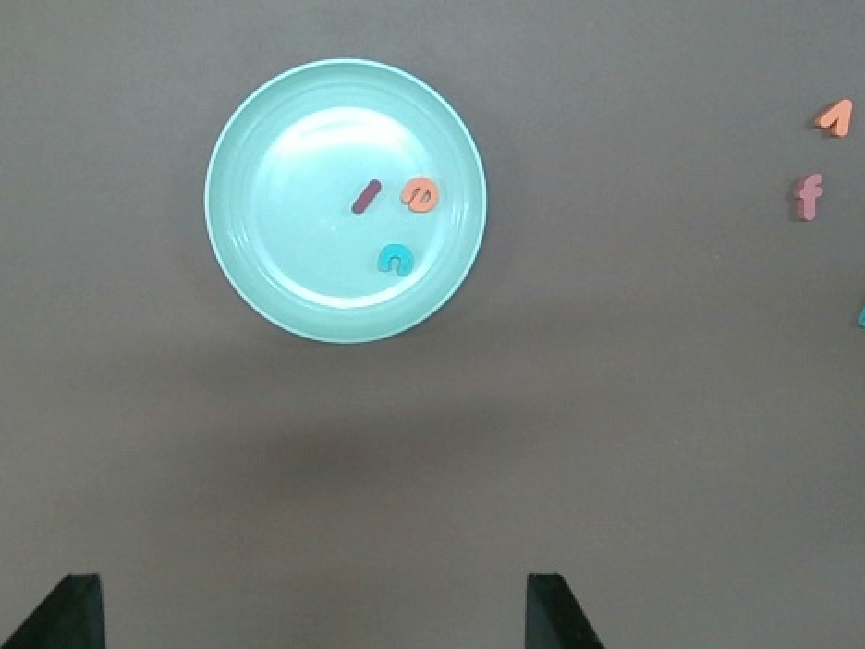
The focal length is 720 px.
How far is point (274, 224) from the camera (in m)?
0.523
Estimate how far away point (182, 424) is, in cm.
55.5
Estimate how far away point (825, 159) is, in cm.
52.6
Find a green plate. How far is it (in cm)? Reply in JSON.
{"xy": [302, 220], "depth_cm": 52.3}
